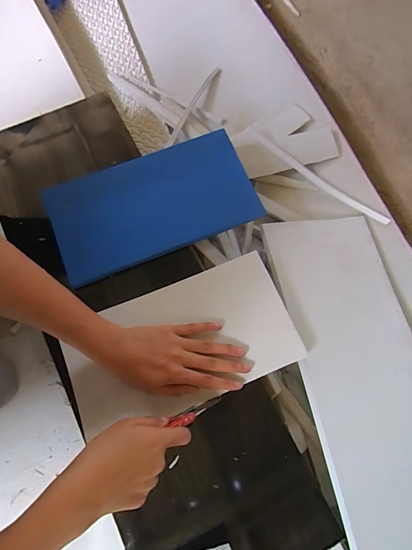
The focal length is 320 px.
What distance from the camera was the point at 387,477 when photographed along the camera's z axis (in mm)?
401

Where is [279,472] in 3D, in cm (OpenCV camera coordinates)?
(8.8, 23.4, 38.3)

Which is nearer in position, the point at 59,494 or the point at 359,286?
the point at 59,494

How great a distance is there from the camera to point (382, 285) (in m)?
0.497

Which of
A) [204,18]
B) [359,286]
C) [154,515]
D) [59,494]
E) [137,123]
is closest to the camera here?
[59,494]

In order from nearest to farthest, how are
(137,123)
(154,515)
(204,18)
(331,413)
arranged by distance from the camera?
(154,515)
(331,413)
(137,123)
(204,18)

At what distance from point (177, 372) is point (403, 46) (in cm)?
90.8

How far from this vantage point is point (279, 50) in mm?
654

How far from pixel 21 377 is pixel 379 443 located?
0.493 meters

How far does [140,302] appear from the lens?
42.5cm

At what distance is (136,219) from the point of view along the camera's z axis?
0.467 metres

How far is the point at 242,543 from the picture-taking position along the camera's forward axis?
0.357m

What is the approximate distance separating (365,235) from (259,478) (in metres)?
0.386

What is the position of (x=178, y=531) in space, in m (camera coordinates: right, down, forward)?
(-0.031, 0.288, 0.364)

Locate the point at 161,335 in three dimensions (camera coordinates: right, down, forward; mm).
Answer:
(-55, 75, 398)

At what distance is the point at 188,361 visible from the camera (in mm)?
385

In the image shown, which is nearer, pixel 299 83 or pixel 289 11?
pixel 299 83

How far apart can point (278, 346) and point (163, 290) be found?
16.5 cm

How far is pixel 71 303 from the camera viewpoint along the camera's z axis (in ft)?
1.093

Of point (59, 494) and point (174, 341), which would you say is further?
point (174, 341)

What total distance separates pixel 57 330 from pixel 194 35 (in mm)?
679

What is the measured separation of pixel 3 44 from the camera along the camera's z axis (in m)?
0.570

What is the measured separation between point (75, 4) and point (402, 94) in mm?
724
